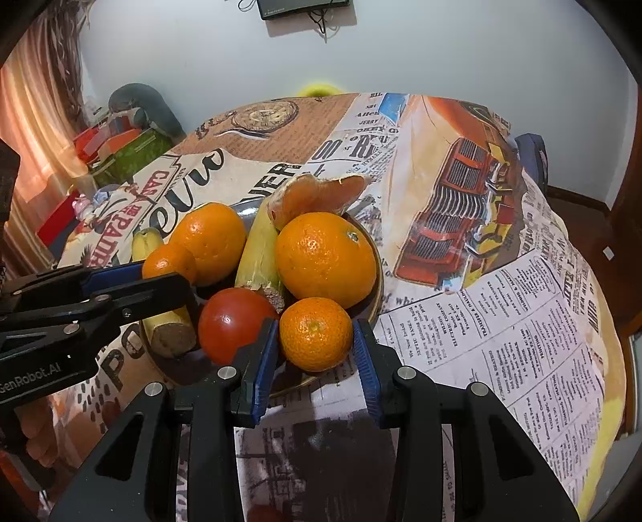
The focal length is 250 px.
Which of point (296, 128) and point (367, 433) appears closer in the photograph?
point (367, 433)

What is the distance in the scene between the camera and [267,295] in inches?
5.91

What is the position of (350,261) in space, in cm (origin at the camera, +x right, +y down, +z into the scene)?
(2.0, -0.2, 13.2)

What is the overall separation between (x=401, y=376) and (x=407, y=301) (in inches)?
3.57

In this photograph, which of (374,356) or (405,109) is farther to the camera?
(405,109)

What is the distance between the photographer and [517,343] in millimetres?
116

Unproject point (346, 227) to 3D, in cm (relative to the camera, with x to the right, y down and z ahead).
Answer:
(1.9, -2.3, 14.2)

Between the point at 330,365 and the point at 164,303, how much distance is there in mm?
86

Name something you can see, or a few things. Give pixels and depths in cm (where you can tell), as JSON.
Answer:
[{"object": "dark plate", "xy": [377, 282]}, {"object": "green box", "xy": [129, 153], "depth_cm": 100.1}, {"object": "printed newspaper-style cloth", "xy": [502, 301], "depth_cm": 13.7}, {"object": "red tomato", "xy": [233, 321], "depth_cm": 12.1}]

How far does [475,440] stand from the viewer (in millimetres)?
44

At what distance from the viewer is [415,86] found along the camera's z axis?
85.3cm

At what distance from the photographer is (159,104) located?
1.01m

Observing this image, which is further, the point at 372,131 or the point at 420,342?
the point at 372,131

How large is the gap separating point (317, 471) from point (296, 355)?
0.07 meters

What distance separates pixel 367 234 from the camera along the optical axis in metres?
0.19

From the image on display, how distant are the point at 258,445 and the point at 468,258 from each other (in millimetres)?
194

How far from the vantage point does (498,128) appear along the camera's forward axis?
0.29 metres

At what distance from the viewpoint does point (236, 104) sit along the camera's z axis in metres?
1.09
